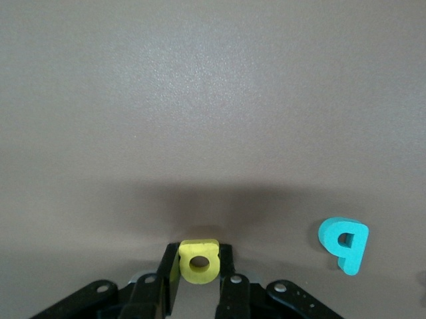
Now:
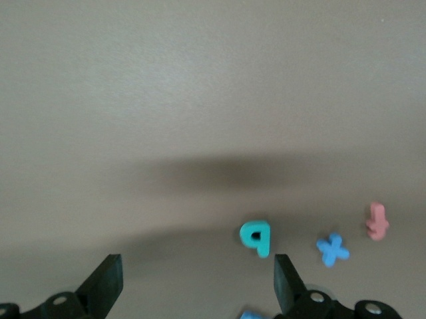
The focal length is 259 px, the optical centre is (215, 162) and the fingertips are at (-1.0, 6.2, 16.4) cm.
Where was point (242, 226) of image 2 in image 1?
[326, 221]
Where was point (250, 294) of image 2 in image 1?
out of view
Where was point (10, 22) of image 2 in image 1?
out of view
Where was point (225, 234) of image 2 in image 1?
[294, 228]
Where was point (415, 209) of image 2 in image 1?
out of view
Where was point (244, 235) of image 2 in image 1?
[328, 235]
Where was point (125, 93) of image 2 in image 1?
out of view
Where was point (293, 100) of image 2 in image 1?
out of view
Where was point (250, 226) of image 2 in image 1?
[339, 224]
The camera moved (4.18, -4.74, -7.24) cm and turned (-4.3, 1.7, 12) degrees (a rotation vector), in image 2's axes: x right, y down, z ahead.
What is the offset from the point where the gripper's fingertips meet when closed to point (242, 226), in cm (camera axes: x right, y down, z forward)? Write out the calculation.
Match in image 1: (326, 221)
Lens distortion: small
Without the rotation = (326, 221) rotated by (4.3, -1.7, -12) degrees = (323, 178)
Parallax in x = 323 - 242 = 81 px
Pixels from centre = 323 - 215 = 108 px
Depth = (focal length · move right - pixels from centre · move ahead) / parallax = (259 · 4.18 - 108 · (-7.24)) / 81 = (1082.62 - (-781.92)) / 81 = 1864.54 / 81 = 23.0 cm
Right of the camera = (x - centre x) · depth / focal length = (242 - 215) · 23.0 / 259 = 2.4 cm
Down from the camera = (y - centre y) · depth / focal length = (226 - 162) · 23.0 / 259 = 5.7 cm
Offset = (right, down, depth) - fingertips = (2.4, 5.7, 23.0) - (-1.0, 6.2, 16.4) = (3.4, -0.5, 6.6) cm
Between the fingers? no
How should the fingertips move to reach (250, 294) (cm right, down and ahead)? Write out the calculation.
Match in image 1: out of view, so can't triangulate
Depth ≈ 24.2 cm
Right of the camera = (x - centre x) · depth / focal length = (250 - 215) · 24.2 / 259 = 3.3 cm
Down from the camera = (y - centre y) · depth / focal length = (294 - 162) · 24.2 / 259 = 12.3 cm
Offset = (right, down, depth) - fingertips = (3.3, 12.3, 24.2) - (-1.0, 6.2, 16.4) = (4.3, 6.1, 7.8) cm
Between the fingers? no
